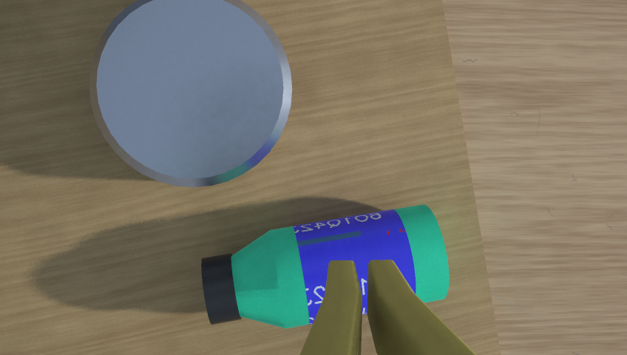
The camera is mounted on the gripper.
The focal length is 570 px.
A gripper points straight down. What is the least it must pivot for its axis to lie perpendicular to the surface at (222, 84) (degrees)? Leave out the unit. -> 0
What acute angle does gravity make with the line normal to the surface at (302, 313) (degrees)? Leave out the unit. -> 33
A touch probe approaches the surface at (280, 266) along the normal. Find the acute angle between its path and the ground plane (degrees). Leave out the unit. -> 63
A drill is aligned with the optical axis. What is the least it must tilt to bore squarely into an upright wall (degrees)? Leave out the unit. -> 83
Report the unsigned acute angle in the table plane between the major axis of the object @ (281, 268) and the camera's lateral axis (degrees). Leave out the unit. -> 9
